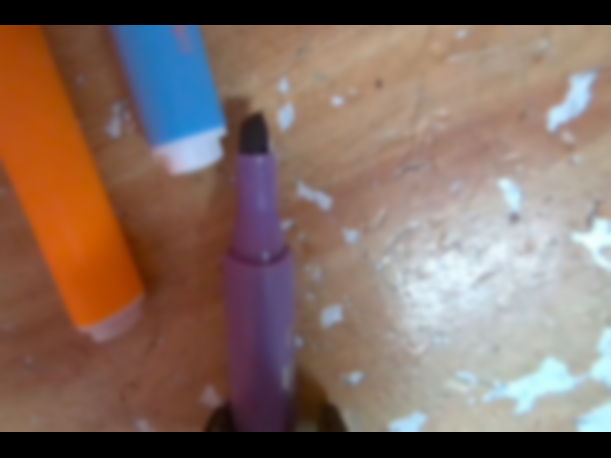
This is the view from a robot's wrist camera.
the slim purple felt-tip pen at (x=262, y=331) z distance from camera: 77 mm
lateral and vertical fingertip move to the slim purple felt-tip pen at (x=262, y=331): Left: 1 mm, up: 32 mm
